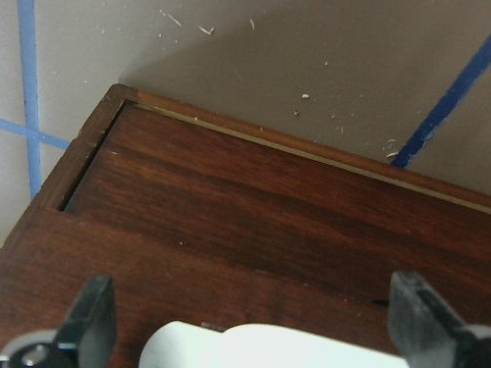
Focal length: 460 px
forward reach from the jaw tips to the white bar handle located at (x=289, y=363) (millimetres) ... 11
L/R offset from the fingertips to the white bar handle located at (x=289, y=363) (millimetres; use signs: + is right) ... +16
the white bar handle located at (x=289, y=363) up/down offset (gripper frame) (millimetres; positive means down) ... +41
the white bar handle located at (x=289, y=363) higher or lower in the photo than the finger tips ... lower
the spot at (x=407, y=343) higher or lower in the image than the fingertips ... lower
